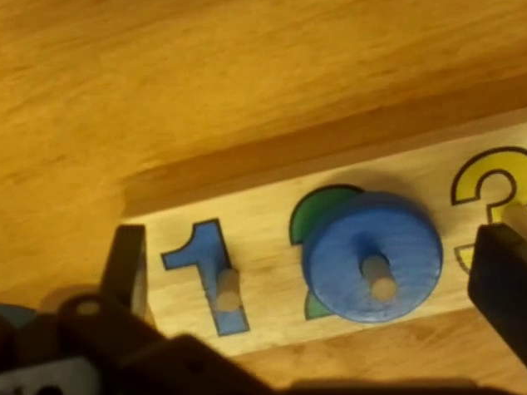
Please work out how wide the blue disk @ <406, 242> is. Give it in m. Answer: around 0.038 metres
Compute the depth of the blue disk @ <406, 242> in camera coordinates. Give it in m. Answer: around 0.164 metres
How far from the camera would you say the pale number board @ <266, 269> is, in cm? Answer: around 18.0 centimetres
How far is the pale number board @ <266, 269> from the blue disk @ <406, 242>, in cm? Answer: around 4.1 centimetres
